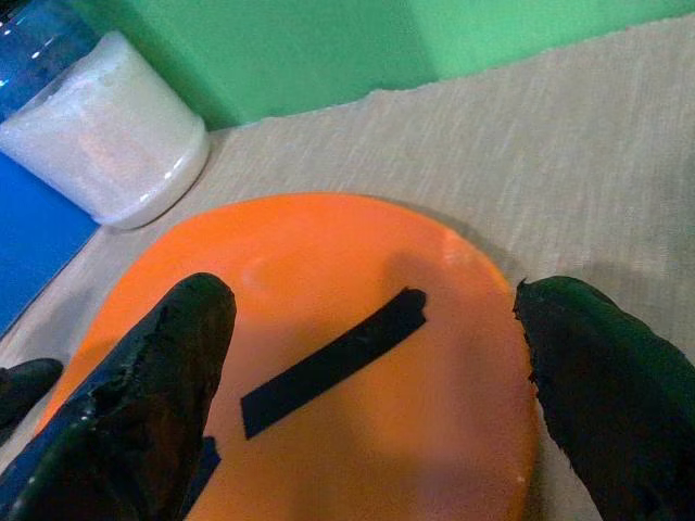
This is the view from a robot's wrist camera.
The Euclidean distance from the surface at x=512, y=199 to the surface at x=466, y=201 measures 0.02 m.
The surface at x=647, y=331 has a depth from the camera of 0.07 m.
The surface at x=470, y=123 sits 0.22 m from the camera.
The nearer to the camera, of the surface at x=128, y=219 and the surface at x=49, y=50, is the surface at x=49, y=50.
